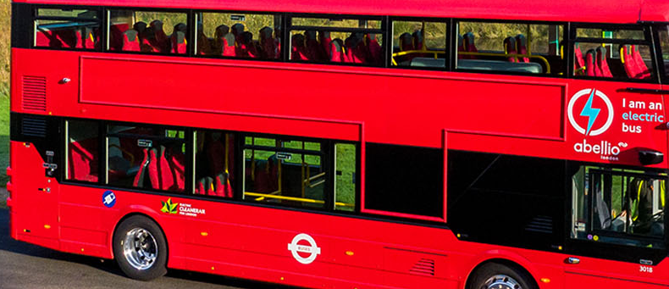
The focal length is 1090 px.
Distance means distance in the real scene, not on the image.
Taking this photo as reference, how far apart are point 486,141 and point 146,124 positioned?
465 cm

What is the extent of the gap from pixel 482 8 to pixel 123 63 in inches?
191

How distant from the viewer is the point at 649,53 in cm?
1108

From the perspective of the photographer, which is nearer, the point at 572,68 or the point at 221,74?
the point at 572,68

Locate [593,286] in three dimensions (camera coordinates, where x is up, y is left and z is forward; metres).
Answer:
(-1.52, -2.77, 11.55)

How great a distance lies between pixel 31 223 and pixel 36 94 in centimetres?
181

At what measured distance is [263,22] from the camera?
13242mm

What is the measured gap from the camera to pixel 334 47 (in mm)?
12858

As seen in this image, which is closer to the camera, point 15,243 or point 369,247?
point 369,247

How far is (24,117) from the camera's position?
14.9 metres

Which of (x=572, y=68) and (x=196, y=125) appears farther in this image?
(x=196, y=125)

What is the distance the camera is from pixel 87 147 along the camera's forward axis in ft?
48.1

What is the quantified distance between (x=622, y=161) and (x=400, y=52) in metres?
2.97

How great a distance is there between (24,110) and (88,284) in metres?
2.55

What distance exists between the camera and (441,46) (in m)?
12.3

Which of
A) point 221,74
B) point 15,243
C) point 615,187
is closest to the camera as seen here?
point 615,187

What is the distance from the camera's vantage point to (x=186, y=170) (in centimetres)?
1400

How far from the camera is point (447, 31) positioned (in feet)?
40.0

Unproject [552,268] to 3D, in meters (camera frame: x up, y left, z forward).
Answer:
(-1.35, -2.38, 11.76)

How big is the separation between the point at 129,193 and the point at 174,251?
98cm

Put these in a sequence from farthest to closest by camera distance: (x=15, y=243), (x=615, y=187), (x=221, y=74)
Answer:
(x=15, y=243) > (x=221, y=74) > (x=615, y=187)

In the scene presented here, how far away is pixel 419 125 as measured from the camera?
1231 centimetres

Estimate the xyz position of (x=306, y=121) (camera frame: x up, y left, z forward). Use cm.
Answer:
(27, 33, 1290)
